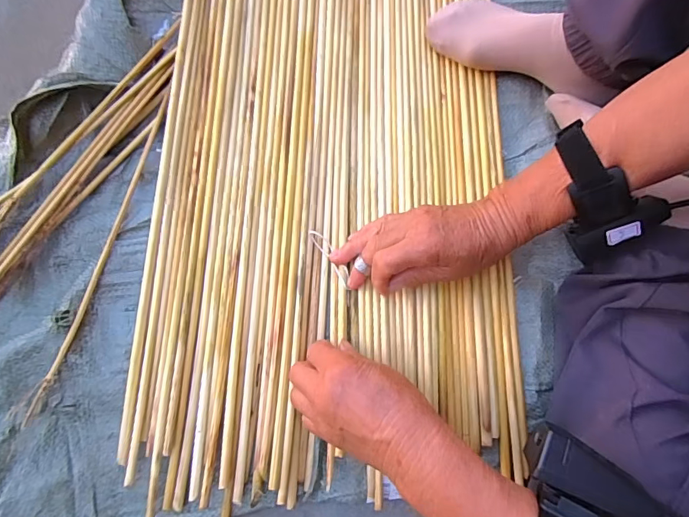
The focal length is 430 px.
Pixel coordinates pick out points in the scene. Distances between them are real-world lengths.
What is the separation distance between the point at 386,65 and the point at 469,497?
1.287ft

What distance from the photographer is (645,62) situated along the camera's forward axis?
1.137 ft

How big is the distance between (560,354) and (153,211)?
1.252ft

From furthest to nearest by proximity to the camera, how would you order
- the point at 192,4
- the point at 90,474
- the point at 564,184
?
the point at 192,4
the point at 90,474
the point at 564,184

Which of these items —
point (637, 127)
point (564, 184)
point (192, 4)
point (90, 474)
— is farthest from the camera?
point (192, 4)

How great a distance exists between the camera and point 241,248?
1.254 ft

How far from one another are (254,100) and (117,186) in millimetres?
154

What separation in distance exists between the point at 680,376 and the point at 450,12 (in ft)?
1.26

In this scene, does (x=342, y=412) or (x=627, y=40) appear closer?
(x=342, y=412)

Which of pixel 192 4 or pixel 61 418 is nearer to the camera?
pixel 61 418

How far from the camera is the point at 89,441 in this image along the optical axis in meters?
0.36

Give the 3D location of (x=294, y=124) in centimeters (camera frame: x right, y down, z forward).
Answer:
(-4.9, -13.2, 42.1)

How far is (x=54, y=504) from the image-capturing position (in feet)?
1.09

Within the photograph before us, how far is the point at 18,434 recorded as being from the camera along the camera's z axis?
1.143ft

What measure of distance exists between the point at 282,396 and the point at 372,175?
0.711 feet

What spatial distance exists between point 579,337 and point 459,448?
0.17m

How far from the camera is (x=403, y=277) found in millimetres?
354

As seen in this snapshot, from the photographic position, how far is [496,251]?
0.34 meters

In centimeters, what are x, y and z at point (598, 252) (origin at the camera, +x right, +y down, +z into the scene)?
(20.5, -0.5, 34.5)

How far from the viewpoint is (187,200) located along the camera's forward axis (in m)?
0.39

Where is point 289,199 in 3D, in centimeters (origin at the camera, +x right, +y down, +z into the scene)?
(-5.1, -5.5, 39.9)

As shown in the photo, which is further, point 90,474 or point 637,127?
point 90,474

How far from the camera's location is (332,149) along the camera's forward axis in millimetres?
418
